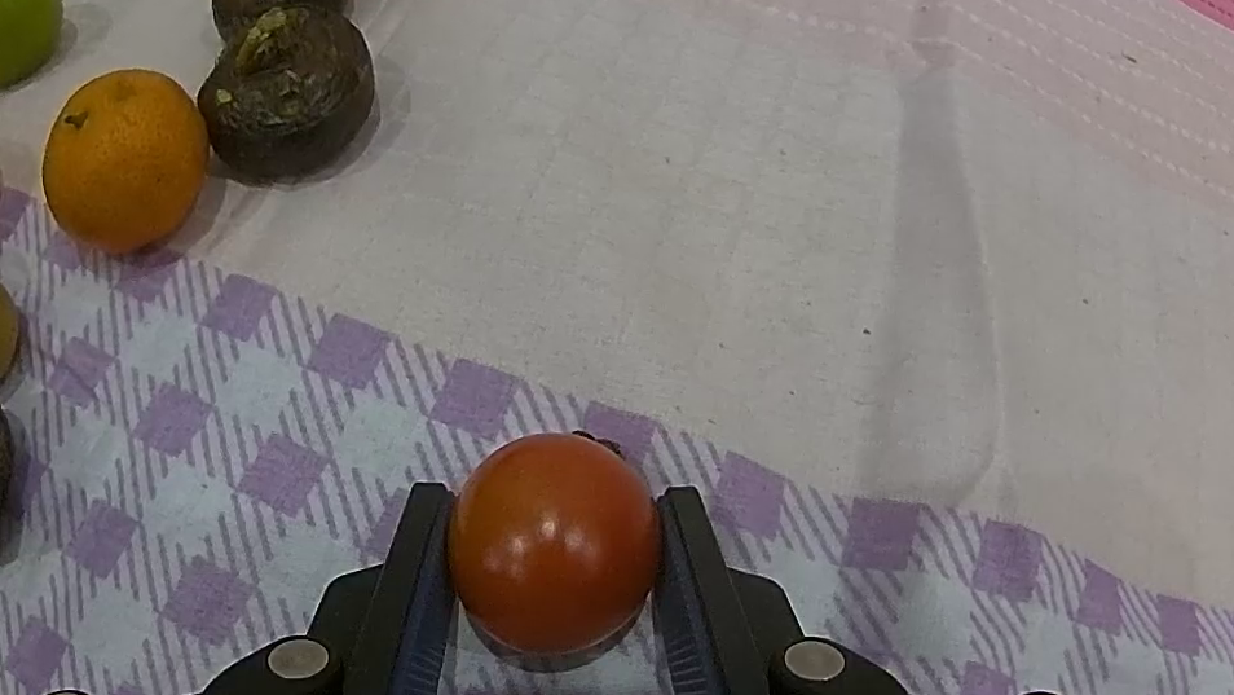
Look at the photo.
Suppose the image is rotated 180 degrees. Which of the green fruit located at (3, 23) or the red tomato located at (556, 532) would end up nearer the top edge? The red tomato
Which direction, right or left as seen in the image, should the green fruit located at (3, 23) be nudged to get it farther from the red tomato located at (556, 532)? Left
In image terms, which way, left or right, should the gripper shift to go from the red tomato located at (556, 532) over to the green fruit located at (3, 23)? Left
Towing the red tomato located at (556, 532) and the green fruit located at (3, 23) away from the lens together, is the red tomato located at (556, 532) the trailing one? Yes
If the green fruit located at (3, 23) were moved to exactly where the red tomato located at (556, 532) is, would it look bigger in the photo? Yes
